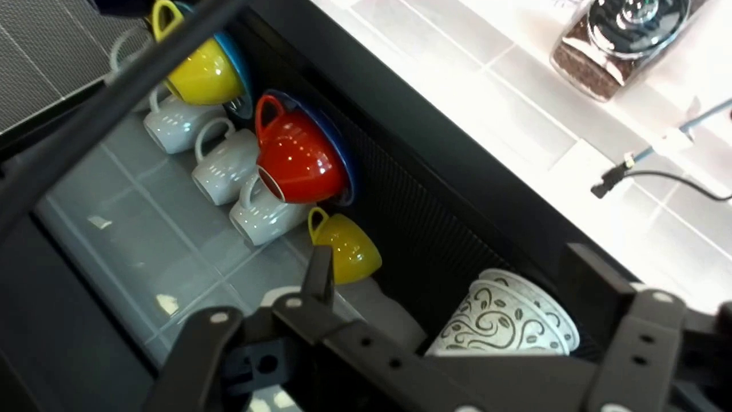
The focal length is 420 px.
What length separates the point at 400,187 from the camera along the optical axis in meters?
0.363

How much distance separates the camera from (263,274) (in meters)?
0.604

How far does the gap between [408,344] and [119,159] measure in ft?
1.712

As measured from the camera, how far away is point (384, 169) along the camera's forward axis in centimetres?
36.5

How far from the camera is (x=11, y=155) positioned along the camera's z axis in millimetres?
625

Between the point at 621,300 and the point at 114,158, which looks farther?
the point at 114,158

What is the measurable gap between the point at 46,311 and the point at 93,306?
54 mm

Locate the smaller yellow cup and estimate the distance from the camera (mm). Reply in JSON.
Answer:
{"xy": [349, 252], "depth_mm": 514}

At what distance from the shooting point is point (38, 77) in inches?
25.53

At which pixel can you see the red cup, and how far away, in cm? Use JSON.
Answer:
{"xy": [303, 157], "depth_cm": 37.5}

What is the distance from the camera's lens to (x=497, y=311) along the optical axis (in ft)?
0.984

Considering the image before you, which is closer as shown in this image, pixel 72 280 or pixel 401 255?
pixel 401 255

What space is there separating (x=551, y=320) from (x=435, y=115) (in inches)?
6.83

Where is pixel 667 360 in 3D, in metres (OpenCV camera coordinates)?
(0.060, 0.030, 0.084)

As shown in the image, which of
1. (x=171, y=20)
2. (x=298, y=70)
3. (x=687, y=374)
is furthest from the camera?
(x=171, y=20)

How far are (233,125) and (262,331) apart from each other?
21.52 inches

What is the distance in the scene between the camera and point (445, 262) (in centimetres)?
39.8

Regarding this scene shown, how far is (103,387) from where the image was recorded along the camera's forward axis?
0.437 metres

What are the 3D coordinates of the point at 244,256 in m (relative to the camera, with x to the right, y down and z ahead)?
(-0.182, 0.069, 0.613)
